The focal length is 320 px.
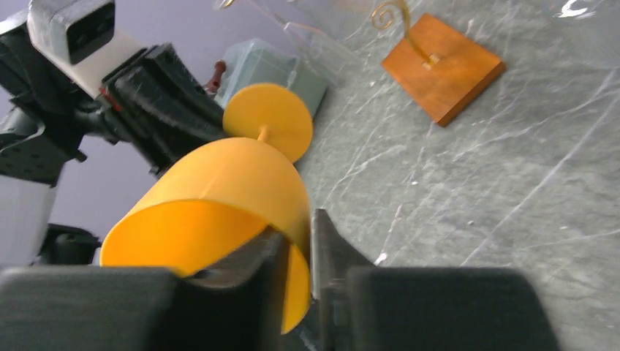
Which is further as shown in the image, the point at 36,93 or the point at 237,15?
the point at 237,15

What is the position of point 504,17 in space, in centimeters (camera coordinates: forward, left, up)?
(47.4, -28.6, 23.7)

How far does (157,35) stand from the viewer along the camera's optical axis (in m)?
0.742

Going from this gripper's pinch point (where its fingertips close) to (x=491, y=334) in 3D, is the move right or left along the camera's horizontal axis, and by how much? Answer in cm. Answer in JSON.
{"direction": "right", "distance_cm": 2.2}

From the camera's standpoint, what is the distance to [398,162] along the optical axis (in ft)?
1.769

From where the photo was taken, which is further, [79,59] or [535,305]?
[79,59]

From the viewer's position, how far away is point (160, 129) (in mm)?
254

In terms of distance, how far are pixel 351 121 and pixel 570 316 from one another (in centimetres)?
47.3

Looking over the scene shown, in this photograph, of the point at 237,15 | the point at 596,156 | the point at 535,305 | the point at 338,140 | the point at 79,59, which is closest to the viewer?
the point at 535,305

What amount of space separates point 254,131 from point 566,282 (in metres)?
0.345

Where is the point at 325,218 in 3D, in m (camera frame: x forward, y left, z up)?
(0.127, -0.004, -0.018)

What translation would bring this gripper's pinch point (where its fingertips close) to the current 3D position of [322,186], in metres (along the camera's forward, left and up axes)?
(0.524, -0.021, -0.007)

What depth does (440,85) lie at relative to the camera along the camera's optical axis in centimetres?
49.8

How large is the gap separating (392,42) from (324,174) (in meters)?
0.309

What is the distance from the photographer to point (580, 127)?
35.5 cm

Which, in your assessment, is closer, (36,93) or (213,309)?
(213,309)

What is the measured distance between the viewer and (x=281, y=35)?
905 mm

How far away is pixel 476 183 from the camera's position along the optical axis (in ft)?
1.397

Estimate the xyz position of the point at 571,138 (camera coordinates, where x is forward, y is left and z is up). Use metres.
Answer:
(0.358, -0.292, 0.041)

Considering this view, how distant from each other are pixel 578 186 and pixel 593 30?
197 mm

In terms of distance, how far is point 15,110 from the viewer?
0.296 metres

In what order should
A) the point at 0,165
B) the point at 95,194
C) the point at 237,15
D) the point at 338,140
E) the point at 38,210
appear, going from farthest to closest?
the point at 237,15 → the point at 95,194 → the point at 338,140 → the point at 38,210 → the point at 0,165

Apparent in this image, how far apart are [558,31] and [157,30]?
77.9 cm

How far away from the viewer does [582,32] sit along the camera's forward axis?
38.7cm

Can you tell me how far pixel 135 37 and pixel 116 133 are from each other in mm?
568

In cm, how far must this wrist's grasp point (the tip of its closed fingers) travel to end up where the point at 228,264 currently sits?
7.0

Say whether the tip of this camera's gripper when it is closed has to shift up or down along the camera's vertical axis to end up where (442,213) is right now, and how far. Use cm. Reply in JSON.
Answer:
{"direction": "down", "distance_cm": 3.7}
